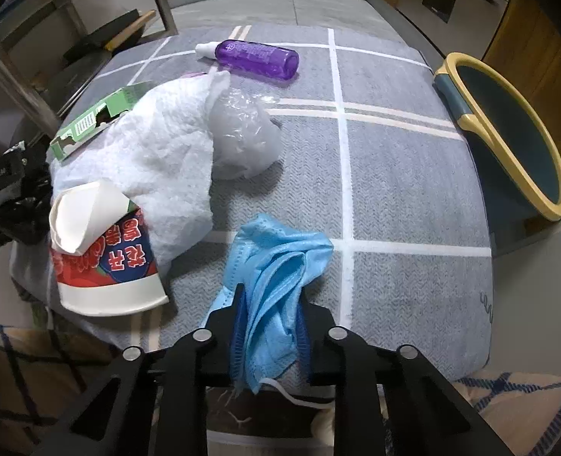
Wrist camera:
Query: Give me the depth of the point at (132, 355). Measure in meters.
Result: The depth is 0.060m.
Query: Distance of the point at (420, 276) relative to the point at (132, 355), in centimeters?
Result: 16.2cm or so.
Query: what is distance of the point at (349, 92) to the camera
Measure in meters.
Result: I'd say 0.191m.
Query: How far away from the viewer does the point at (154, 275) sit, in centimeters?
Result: Estimated at 11.3cm.
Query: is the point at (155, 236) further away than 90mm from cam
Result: Yes
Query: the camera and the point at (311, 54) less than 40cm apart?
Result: Yes
